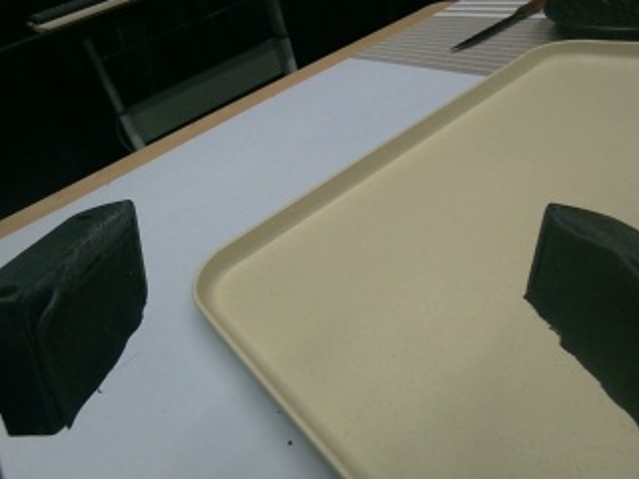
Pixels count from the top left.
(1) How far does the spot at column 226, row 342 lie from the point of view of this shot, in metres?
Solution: 0.204 metres
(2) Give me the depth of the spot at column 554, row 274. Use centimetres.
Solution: 9.1 centimetres
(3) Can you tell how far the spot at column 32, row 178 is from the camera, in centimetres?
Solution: 153.1 centimetres
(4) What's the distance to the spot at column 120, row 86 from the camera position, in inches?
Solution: 62.9 inches
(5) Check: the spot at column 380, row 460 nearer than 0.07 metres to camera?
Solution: No
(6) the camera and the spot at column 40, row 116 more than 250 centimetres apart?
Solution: No
